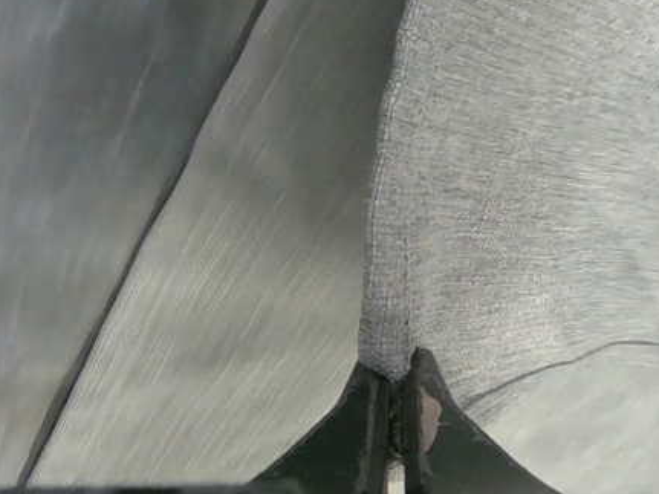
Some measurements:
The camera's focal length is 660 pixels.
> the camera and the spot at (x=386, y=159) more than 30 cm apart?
nope
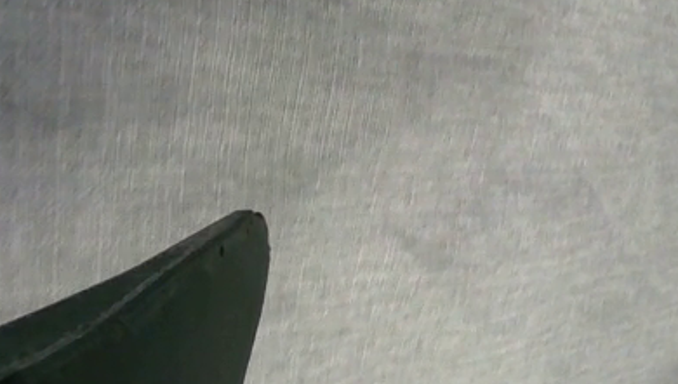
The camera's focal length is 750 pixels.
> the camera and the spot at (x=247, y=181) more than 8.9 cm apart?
yep
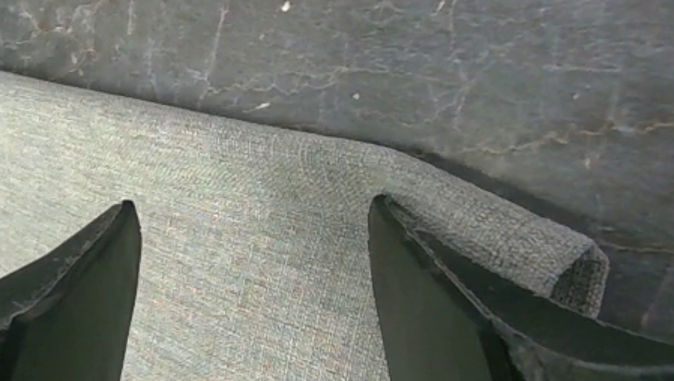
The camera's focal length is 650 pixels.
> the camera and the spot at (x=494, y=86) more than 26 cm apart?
nope
